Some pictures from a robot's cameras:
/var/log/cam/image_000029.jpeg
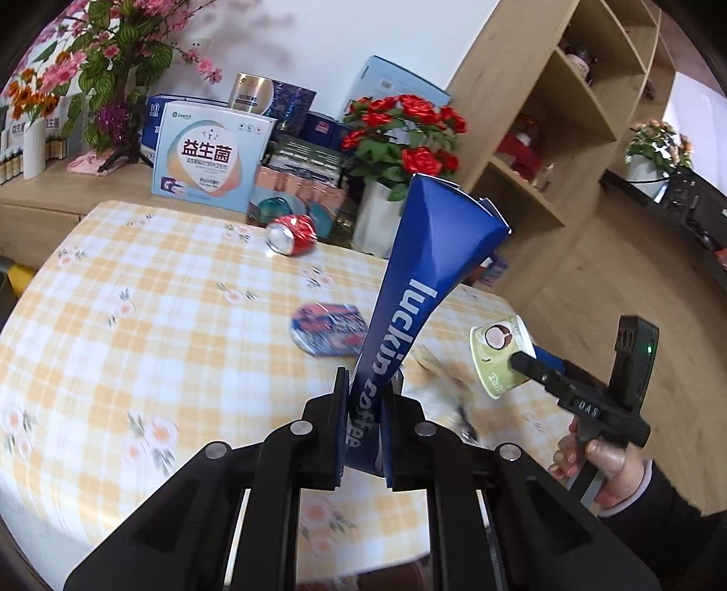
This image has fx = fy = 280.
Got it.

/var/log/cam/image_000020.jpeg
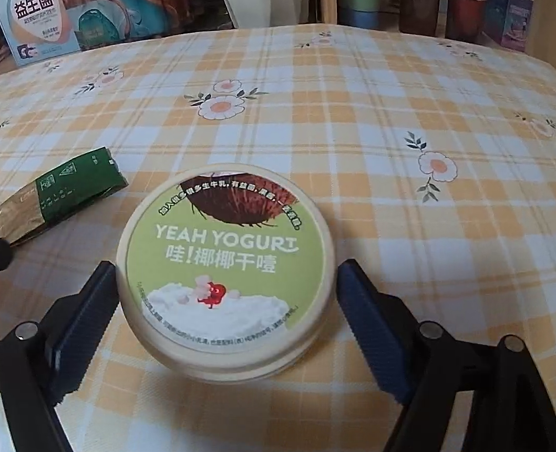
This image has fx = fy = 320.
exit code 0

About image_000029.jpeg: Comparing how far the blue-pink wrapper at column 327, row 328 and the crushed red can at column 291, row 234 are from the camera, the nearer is the blue-pink wrapper.
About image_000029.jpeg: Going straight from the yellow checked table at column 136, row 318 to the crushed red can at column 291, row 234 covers 11.7 inches.
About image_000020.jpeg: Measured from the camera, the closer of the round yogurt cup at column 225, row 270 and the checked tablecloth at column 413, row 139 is the round yogurt cup.
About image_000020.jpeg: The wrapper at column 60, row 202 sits 7.0 inches from the camera.
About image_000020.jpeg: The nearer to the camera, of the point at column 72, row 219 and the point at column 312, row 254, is the point at column 312, row 254.
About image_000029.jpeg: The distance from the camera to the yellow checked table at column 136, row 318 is 10.7 inches.
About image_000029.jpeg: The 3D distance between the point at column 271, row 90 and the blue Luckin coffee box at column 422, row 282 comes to 28.0 inches.
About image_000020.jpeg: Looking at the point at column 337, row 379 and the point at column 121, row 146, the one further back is the point at column 121, row 146.
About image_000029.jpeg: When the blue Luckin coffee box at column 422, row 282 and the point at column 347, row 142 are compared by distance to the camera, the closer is the blue Luckin coffee box at column 422, row 282.
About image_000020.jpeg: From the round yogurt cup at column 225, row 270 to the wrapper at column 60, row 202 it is 5.7 inches.
